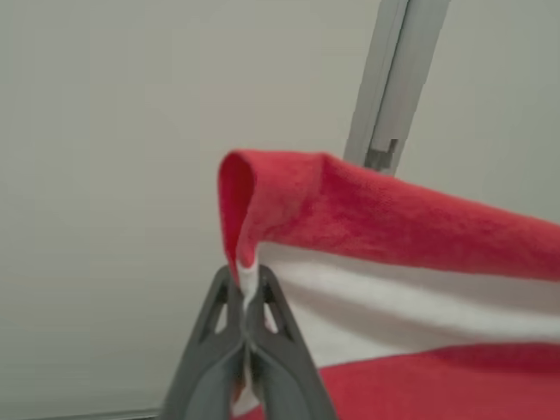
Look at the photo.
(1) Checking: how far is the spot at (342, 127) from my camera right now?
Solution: Approx. 49.6cm.
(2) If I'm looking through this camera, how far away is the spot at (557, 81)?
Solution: Approx. 55.4cm.
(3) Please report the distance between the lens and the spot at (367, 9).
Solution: Approx. 45.4cm.
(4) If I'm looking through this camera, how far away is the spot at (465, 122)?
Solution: Approx. 53.8cm.
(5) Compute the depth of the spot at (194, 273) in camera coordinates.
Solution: Approx. 50.5cm.
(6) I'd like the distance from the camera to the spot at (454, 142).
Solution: Approx. 54.4cm.
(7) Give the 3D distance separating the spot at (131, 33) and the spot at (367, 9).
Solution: Approx. 23.8cm.
